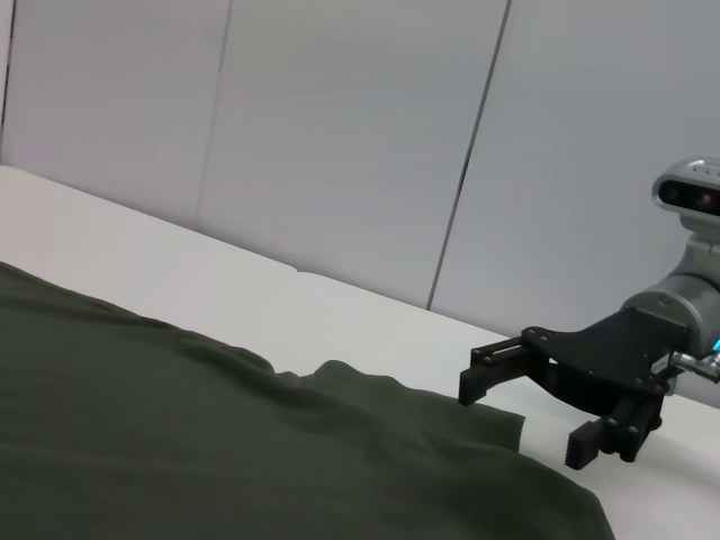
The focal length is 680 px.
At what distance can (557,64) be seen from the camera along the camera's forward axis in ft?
2.587

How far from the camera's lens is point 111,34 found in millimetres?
994

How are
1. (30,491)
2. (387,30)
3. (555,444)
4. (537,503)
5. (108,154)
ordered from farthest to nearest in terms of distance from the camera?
(108,154)
(387,30)
(555,444)
(537,503)
(30,491)

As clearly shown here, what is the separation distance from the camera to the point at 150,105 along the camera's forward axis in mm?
996

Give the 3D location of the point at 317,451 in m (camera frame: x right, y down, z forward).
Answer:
(-0.023, 0.117, 0.452)

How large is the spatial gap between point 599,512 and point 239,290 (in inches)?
18.31

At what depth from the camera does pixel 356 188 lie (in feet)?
2.974

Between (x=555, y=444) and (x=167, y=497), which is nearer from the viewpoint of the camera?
(x=167, y=497)

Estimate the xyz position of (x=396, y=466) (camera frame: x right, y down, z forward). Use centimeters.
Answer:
(2.9, 12.6, 44.9)

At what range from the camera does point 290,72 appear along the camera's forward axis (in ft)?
2.982

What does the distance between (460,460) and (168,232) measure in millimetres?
624

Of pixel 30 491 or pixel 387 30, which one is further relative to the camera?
pixel 387 30

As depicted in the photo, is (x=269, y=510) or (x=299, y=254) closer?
(x=269, y=510)

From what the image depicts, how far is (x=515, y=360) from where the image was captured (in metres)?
0.449

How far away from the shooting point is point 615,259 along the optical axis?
0.798m

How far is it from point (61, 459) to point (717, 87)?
0.713 metres

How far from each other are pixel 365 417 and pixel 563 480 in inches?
5.43

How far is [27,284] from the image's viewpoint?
2.055 ft

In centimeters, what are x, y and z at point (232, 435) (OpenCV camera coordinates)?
(-7.8, 10.5, 44.7)

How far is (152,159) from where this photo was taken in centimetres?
101.5

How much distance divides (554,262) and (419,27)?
0.329 meters

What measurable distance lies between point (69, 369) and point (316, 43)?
0.563 meters

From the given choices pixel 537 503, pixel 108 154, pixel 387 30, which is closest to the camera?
pixel 537 503
